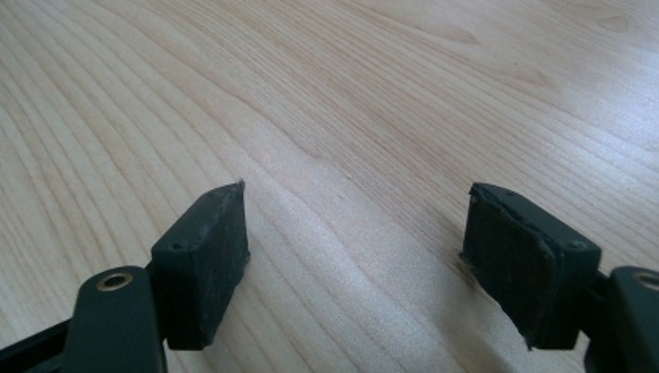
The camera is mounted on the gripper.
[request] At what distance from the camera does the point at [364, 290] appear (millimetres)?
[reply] 100mm.
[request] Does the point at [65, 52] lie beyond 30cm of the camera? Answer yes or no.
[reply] No.
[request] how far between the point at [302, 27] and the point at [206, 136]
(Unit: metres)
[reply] 0.073m.
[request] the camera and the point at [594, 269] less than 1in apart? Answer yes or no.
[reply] No.
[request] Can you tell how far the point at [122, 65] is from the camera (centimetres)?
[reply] 14.8cm.
